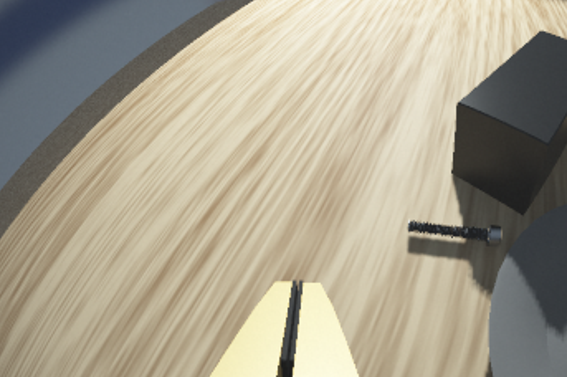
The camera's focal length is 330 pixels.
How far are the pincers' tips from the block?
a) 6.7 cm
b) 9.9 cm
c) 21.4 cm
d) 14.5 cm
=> d)
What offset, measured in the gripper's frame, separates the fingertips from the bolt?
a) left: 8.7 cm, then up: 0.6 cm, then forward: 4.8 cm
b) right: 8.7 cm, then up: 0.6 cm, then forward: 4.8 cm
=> b)
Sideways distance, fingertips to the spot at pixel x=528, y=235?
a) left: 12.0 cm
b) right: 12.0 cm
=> b)
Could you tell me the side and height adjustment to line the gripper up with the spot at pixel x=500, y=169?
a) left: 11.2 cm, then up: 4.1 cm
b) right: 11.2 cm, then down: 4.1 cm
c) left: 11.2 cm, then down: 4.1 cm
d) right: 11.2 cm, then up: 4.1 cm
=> d)
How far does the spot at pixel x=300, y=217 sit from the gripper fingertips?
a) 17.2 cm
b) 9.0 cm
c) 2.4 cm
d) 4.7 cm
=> b)
